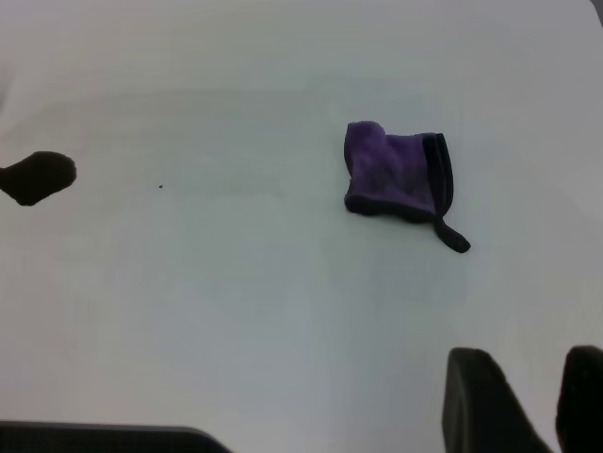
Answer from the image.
The surface at <159, 270> from the surface at <128, 125>, distance? (in millimeters)
=> 196 millimetres
Say which is more distant from the camera: the surface at <128, 125> or the surface at <159, 270>.
=> the surface at <128, 125>
i need the depth for the surface at <248, 94>
(in millimeters)
=> 666 millimetres
how much further back is the surface at <72, 55> compared to the surface at <236, 323>
(in millimeters)
=> 204 millimetres
